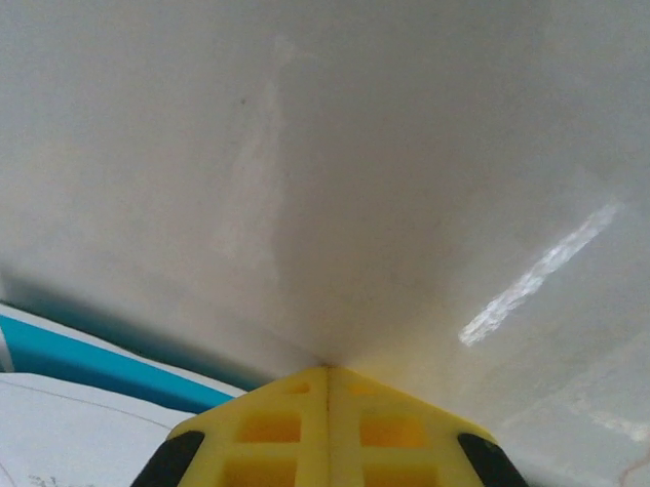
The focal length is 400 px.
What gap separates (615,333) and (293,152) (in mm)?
65

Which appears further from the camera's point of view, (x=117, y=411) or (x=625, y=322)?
(x=117, y=411)

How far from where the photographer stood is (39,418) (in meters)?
0.12

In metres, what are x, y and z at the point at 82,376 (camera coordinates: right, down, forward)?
(-0.062, 0.034, 0.102)

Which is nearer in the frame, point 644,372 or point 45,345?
point 644,372

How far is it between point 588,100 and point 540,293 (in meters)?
0.03

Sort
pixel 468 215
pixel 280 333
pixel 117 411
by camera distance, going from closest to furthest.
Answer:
pixel 468 215 < pixel 280 333 < pixel 117 411

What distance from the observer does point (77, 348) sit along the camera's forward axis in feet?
0.31

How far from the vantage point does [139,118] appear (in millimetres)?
61

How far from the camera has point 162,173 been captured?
0.07m

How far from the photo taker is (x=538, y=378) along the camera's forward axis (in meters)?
0.08

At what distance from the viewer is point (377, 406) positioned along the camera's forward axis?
72 millimetres

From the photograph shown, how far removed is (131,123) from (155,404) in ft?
0.25

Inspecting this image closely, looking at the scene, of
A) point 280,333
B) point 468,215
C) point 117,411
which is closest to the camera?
point 468,215

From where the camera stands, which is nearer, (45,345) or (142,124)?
(142,124)

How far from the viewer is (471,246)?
2.54 inches

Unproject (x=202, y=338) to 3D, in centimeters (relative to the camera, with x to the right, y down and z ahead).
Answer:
(-2.8, 2.2, 9.1)

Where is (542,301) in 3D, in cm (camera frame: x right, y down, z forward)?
(3.7, 1.0, 6.8)

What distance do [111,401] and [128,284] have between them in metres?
0.04

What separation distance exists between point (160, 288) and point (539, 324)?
0.07 metres

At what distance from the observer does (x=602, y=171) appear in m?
0.05

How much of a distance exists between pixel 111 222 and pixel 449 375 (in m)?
0.07

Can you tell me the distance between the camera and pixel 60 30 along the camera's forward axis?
0.181 ft
